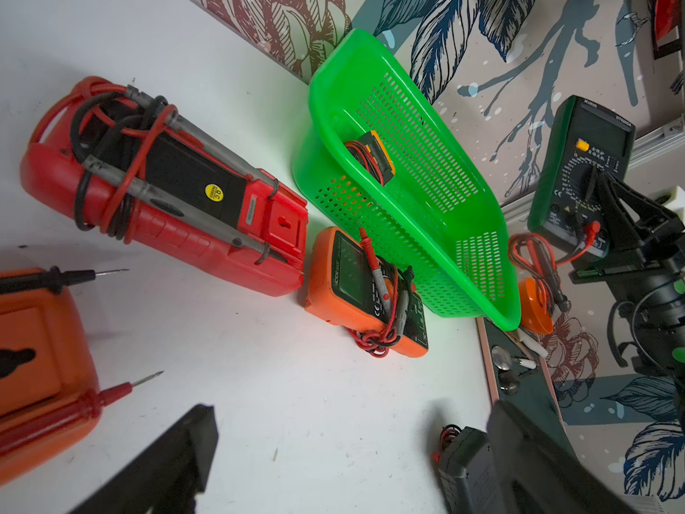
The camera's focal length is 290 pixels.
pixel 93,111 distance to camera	6.2 inches
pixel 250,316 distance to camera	9.5 inches
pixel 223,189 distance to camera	8.2 inches
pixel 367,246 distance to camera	11.7 inches
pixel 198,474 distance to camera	3.5 inches
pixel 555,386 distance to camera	26.8 inches
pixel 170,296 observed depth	8.2 inches
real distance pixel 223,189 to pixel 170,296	3.2 inches
